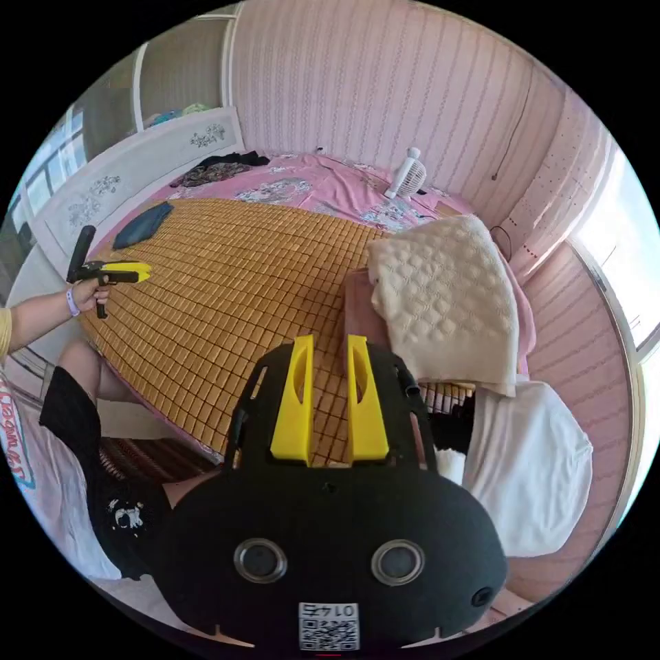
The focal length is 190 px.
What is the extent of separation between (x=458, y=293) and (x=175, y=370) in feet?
1.654

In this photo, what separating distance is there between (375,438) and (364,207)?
832 mm

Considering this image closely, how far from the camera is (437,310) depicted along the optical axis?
236 mm

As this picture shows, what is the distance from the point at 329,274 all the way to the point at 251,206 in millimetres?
484

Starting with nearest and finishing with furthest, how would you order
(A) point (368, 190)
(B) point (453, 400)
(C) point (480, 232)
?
1. (C) point (480, 232)
2. (B) point (453, 400)
3. (A) point (368, 190)

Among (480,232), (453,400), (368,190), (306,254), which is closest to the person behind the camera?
(480,232)

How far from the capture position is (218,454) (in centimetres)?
25.9

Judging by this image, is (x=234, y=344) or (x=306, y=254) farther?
(x=306, y=254)

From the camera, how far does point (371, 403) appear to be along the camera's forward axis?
0.243 feet

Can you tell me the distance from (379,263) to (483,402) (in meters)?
0.242

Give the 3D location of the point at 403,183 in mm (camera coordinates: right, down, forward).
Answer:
(336, -709, 700)

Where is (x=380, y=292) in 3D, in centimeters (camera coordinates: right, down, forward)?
(7.0, -6.3, 27.1)

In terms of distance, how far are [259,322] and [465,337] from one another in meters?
0.359

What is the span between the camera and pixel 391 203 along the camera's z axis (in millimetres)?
741

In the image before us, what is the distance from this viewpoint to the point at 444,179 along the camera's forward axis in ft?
3.221

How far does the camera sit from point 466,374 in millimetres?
208

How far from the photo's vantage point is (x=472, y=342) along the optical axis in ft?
0.678

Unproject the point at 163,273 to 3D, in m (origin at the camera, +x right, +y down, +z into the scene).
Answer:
(-0.489, -0.179, 0.416)

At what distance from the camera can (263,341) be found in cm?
35.8

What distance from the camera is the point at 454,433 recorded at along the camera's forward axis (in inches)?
9.94

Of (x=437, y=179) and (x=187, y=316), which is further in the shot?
(x=437, y=179)

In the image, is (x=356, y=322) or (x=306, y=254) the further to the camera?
(x=306, y=254)

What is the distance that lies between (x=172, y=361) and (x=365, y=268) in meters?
0.444
